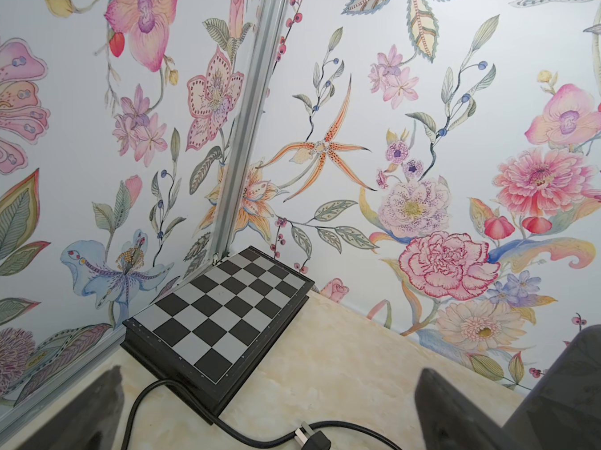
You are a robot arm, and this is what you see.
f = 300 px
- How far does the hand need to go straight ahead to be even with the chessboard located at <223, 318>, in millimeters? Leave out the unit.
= 265
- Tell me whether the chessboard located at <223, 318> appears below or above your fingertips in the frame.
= above
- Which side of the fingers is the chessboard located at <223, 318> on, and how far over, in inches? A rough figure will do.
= left by 3
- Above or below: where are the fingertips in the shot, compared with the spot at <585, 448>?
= above
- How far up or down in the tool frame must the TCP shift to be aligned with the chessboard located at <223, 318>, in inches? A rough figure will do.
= down by 9
